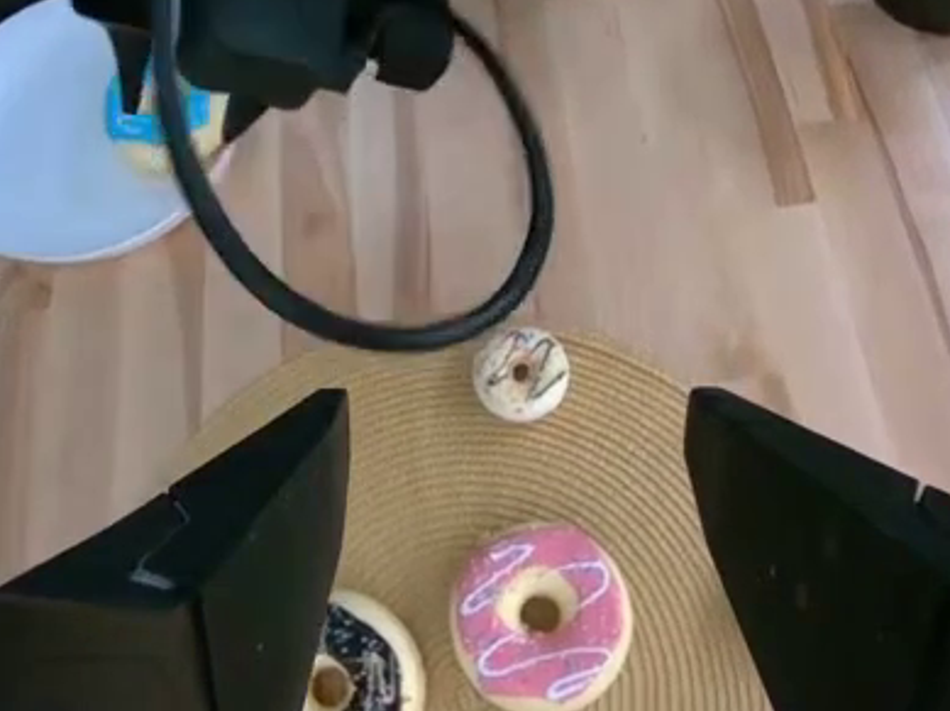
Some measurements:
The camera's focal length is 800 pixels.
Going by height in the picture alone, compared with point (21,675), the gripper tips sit higher.
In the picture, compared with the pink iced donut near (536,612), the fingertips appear higher.
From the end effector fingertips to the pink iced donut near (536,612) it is 280 millimeters.
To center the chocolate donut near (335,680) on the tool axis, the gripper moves 66 millimeters left and 227 millimeters down.
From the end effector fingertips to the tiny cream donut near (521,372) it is 301 millimeters.
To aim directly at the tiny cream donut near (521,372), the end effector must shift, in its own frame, down.
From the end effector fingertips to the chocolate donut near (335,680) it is 293 millimeters.
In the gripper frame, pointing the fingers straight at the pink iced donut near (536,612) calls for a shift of 23 millimeters right and 204 millimeters down.
